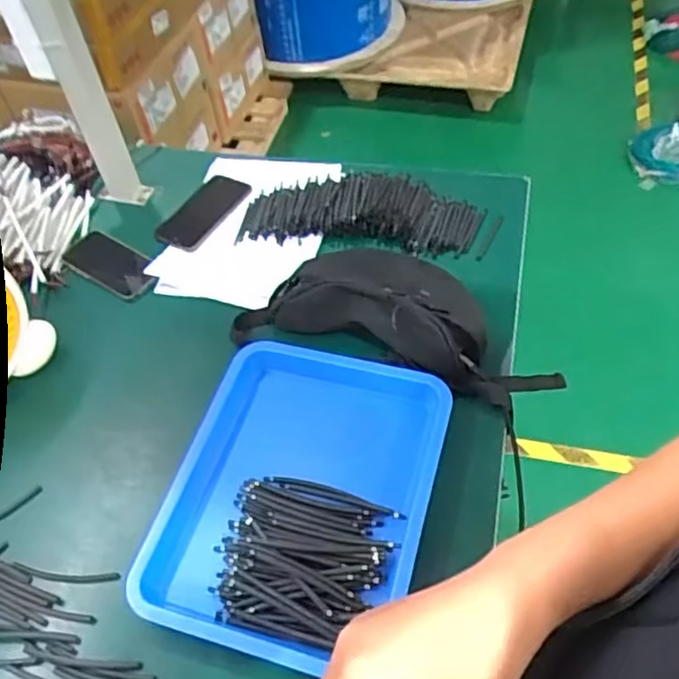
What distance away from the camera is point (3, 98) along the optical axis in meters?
1.786

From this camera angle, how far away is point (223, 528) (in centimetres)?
68.3

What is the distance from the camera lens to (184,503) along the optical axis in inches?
28.20

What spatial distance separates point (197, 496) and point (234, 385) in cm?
13.9

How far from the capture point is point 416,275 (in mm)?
824

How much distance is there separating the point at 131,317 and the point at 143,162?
0.317 metres

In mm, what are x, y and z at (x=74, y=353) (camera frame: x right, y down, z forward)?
(-345, 18, 841)

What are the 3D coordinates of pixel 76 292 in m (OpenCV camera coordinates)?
(-0.366, -0.065, 0.901)

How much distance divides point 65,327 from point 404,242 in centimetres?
47.4

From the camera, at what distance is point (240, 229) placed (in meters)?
0.966

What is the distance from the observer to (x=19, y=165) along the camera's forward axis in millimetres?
1003

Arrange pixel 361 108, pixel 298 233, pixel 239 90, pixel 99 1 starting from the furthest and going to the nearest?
pixel 361 108, pixel 239 90, pixel 99 1, pixel 298 233

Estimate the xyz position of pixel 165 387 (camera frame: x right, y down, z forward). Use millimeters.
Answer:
(-225, 62, 833)

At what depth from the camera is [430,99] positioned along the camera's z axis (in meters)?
2.265

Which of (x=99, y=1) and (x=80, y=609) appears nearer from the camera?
(x=80, y=609)

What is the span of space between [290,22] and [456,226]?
1.600m

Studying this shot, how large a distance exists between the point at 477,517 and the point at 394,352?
22.0 centimetres

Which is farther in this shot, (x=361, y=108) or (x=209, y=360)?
(x=361, y=108)

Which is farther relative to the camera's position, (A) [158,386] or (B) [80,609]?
(A) [158,386]

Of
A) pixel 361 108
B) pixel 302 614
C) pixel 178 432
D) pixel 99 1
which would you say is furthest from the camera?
pixel 361 108

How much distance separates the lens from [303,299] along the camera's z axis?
786mm

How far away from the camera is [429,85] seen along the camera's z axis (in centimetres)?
229.0

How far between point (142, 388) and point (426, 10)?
209.9 cm
